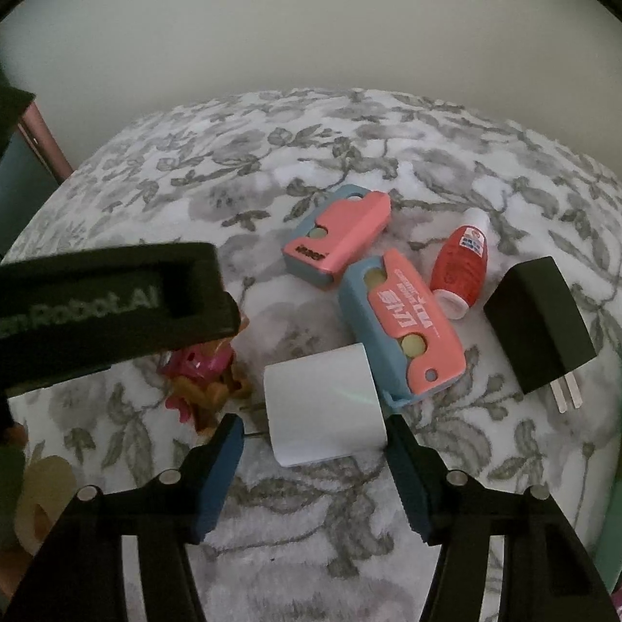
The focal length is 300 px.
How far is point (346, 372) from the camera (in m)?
0.108
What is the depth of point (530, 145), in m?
0.197
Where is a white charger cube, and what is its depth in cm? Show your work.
Location: (324, 411)
Endpoints: (267, 417), (377, 394)
Size in the image = √((377 - 267)² + (417 - 394)²) = 112 px
True size ≈ 4.0 cm
Distance = focal length × true size / size in the image = 300 × 4.0 / 112 = 10.7 cm
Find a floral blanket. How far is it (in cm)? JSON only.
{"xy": [319, 545], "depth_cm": 10.4}
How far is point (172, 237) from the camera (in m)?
0.204
